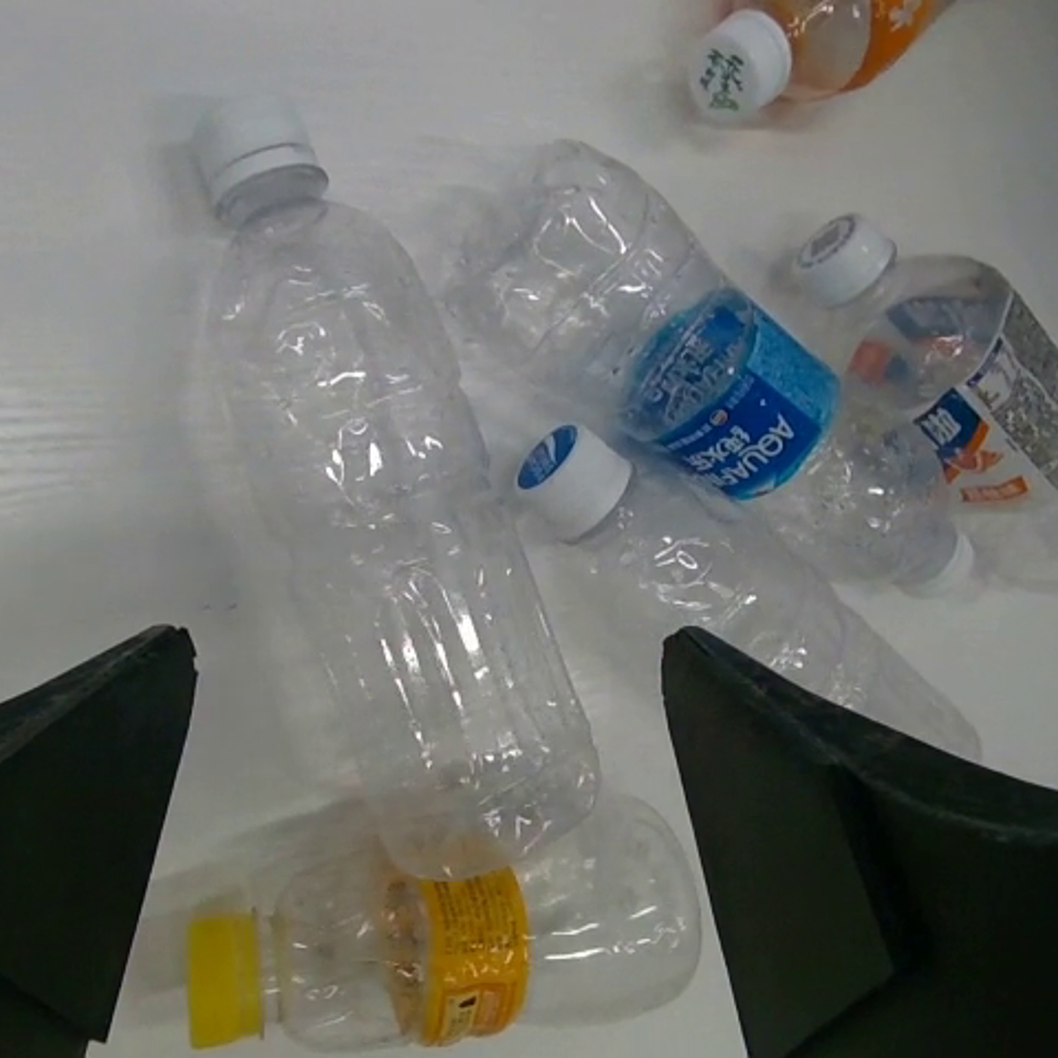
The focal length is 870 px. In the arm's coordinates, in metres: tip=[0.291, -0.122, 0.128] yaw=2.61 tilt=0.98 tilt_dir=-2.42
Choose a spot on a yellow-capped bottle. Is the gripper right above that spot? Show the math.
Yellow-capped bottle: at (435, 937)
Spot straight below the gripper: (276, 603)
Gap right in the image ≈ 0.031 m
Gap up in the image ≈ -0.087 m
Image right, in the arm's axes = (cos(yaw), sin(yaw)) = (cos(2.61), sin(2.61)) = (-0.862, 0.507)
Image up, in the arm's axes = (-sin(yaw), cos(yaw)) = (-0.507, -0.862)
Move = gap right × image right + gap up × image up = 0.031 × (-0.862, 0.507) + (-0.087) × (-0.507, -0.862) = (0.017, 0.091) m
Target = tip + move = (0.291, -0.122) + (0.017, 0.091) = (0.308, -0.031) m
Distance to move = √(0.017² + 0.091²) = 0.093 m
Lined up (within 0.02 m)? 0.093 ≥ 0.02, so no
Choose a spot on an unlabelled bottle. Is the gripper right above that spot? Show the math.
Unlabelled bottle: at (391, 549)
Spot straight below the gripper: (276, 603)
Gap right in the image ≈ 0.021 m
Gap up in the image ≈ 0.016 m
Image right, in the arm's axes = (cos(yaw), sin(yaw)) = (cos(2.61), sin(2.61)) = (-0.862, 0.507)
Image up, in the arm's axes = (-sin(yaw), cos(yaw)) = (-0.507, -0.862)
Move = gap right × image right + gap up × image up = 0.021 × (-0.862, 0.507) + 0.016 × (-0.507, -0.862) = (-0.026, -0.003) m
Target = tip + move = (0.291, -0.122) + (-0.026, -0.003) = (0.265, -0.125) m
Distance to move = √((-0.026)² + (-0.003)²) = 0.026 m
Lined up (within 0.02 m)? 0.026 ≥ 0.02, so no
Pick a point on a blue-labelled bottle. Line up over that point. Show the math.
Blue-labelled bottle: at (699, 364)
Spot straight below the gripper: (276, 603)
Gap right in the image ≈ 0.116 m
Gap up in the image ≈ 0.072 m
Image right, in the arm's axes = (cos(yaw), sin(yaw)) = (cos(2.61), sin(2.61)) = (-0.862, 0.507)
Image up, in the arm's axes = (-sin(yaw), cos(yaw)) = (-0.507, -0.862)
Move = gap right × image right + gap up × image up = 0.116 × (-0.862, 0.507) + 0.072 × (-0.507, -0.862) = (-0.136, -0.003) m
Target = tip + move = (0.291, -0.122) + (-0.136, -0.003) = (0.155, -0.125) m
Distance to move = √((-0.136)² + (-0.003)²) = 0.136 m
Lined up to begin with (within 0.02 m)? 0.136 ≥ 0.02, so no
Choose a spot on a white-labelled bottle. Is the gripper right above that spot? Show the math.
White-labelled bottle: at (986, 419)
Spot straight below the gripper: (276, 603)
Gap right in the image ≈ 0.237 m
Gap up in the image ≈ 0.062 m
Image right, in the arm's axes = (cos(yaw), sin(yaw)) = (cos(2.61), sin(2.61)) = (-0.862, 0.507)
Image up, in the arm's axes = (-sin(yaw), cos(yaw)) = (-0.507, -0.862)
Move = gap right × image right + gap up × image up = 0.237 × (-0.862, 0.507) + 0.062 × (-0.507, -0.862) = (-0.236, 0.067) m
Target = tip + move = (0.291, -0.122) + (-0.236, 0.067) = (0.055, -0.055) m
Distance to move = √((-0.236)² + 0.067²) = 0.245 m
Lined up (within 0.02 m)? 0.245 ≥ 0.02, so no
